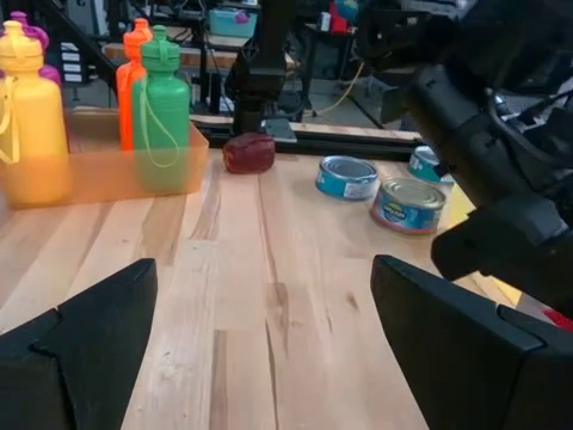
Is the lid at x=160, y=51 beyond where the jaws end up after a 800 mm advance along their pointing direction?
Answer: No.
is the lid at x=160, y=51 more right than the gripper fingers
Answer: No.
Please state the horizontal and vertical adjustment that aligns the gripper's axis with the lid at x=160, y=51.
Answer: 101 mm left, 72 mm up.
